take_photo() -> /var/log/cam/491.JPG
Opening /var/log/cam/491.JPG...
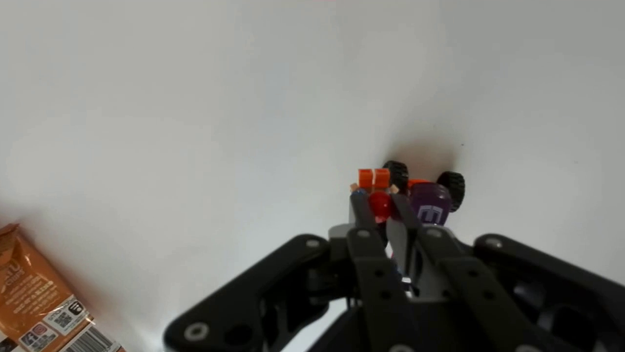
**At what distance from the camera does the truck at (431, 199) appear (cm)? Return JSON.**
{"estimate_cm": 21}

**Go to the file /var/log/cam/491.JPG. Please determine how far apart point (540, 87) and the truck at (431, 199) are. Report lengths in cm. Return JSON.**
{"estimate_cm": 10}

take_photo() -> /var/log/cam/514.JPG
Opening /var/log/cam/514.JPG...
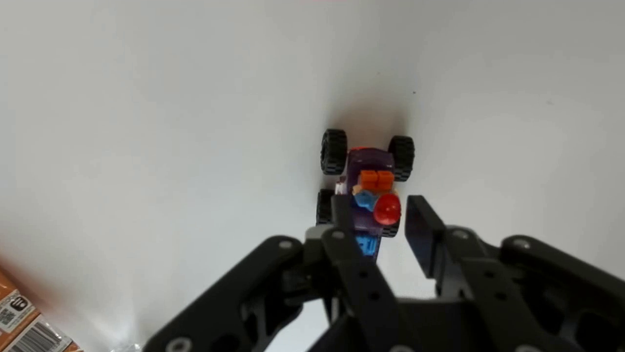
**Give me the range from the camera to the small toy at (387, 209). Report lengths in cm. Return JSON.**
{"estimate_cm": 17}

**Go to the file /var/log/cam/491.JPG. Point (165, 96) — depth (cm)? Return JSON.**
{"estimate_cm": 23}

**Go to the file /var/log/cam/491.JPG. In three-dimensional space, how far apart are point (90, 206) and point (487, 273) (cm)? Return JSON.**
{"estimate_cm": 27}

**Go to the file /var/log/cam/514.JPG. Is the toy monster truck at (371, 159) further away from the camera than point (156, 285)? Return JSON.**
{"estimate": false}

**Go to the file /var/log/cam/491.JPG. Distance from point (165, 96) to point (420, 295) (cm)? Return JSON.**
{"estimate_cm": 20}

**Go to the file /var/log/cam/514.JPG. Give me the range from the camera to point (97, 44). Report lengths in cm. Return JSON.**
{"estimate_cm": 20}

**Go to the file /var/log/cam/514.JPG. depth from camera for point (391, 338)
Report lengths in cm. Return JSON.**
{"estimate_cm": 7}

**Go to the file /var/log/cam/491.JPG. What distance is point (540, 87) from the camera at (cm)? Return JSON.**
{"estimate_cm": 23}

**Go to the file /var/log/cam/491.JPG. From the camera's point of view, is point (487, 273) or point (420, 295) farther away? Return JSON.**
{"estimate": "point (420, 295)"}

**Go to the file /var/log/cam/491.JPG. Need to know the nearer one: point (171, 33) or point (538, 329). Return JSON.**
{"estimate": "point (538, 329)"}

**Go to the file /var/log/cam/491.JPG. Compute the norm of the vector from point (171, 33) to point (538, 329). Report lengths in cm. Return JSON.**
{"estimate_cm": 23}

